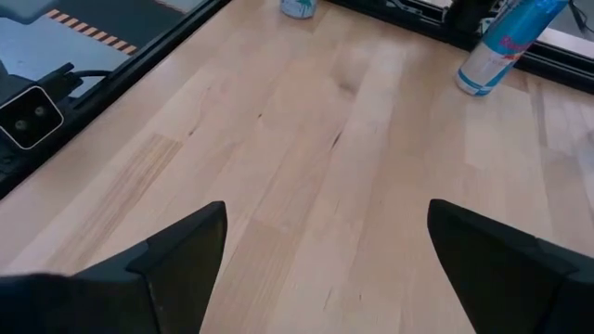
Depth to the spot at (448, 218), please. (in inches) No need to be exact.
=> 4
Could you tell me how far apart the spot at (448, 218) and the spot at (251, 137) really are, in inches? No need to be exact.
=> 9
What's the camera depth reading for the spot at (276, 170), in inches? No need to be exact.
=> 12
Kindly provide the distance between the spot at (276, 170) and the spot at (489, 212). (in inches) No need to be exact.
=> 9
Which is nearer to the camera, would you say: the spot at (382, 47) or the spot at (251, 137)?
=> spot at (251, 137)
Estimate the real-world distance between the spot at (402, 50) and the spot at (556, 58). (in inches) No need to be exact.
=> 10
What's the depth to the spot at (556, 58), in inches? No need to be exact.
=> 19
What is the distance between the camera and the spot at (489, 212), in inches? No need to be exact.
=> 12
